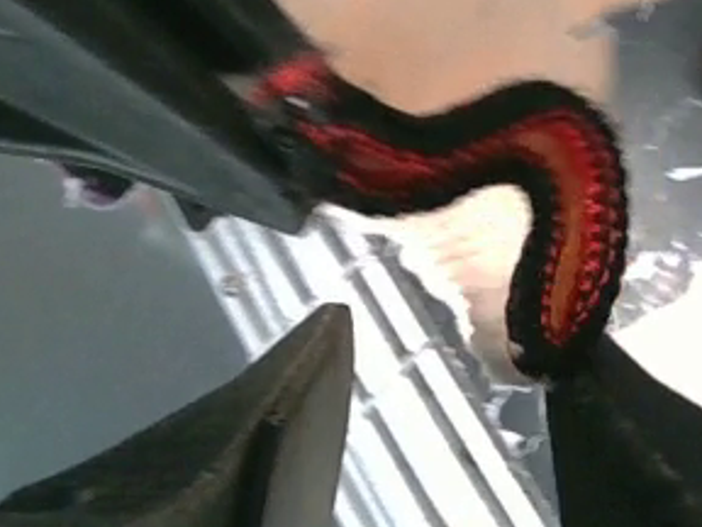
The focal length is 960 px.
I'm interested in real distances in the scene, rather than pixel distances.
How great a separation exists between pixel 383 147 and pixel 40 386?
516 millimetres

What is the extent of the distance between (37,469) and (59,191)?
16.2 cm

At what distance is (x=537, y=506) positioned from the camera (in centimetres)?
36.2

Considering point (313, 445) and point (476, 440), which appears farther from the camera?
point (476, 440)

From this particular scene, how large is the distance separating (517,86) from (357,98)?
2.1 cm

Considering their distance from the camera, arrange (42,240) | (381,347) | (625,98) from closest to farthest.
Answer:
(625,98)
(381,347)
(42,240)

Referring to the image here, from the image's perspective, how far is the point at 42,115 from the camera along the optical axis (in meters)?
0.116

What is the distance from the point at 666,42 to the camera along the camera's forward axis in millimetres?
311

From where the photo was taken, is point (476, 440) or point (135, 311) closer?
point (476, 440)

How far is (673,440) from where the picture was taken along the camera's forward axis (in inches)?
3.46

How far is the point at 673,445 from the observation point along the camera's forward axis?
86mm

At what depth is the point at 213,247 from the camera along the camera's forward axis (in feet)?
1.555

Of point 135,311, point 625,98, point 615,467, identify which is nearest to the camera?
point 615,467

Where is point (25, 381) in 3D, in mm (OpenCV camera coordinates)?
(-188, 68, 589)

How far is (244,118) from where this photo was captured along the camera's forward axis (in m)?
0.102

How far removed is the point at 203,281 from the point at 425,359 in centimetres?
13.7

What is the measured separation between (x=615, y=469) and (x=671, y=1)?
261 millimetres

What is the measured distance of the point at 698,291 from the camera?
12.19 inches

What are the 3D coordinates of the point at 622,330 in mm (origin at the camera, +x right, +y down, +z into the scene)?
(96, 24, 330)

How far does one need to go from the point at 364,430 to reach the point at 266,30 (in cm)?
33.3

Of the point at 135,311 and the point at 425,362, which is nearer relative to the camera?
the point at 425,362

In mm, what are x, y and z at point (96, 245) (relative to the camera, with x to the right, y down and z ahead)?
(-136, -11, 535)

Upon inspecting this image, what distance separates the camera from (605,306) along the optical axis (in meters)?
0.115
